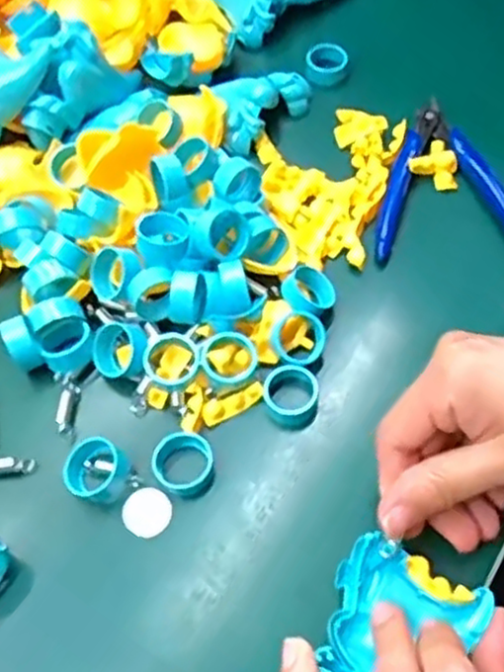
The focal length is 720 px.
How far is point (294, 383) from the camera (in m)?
0.327
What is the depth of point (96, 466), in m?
0.306
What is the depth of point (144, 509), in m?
0.307
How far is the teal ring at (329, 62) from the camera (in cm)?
44.8
